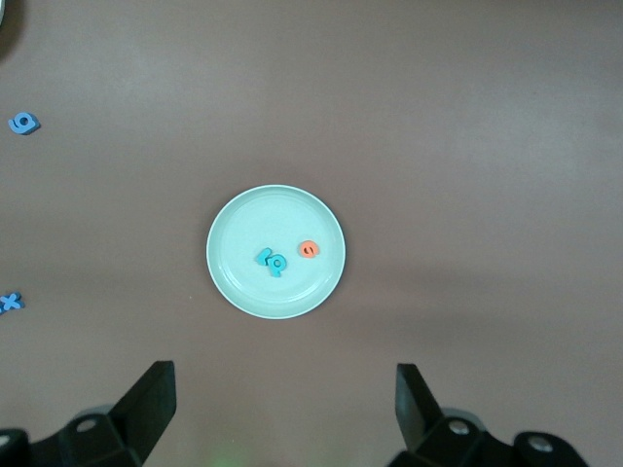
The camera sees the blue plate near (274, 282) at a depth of 56.7 centimeters.
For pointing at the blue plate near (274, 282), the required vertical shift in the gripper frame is down.
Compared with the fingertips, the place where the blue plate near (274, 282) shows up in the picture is higher.
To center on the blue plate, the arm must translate left.
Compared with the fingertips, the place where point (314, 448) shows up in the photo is lower.
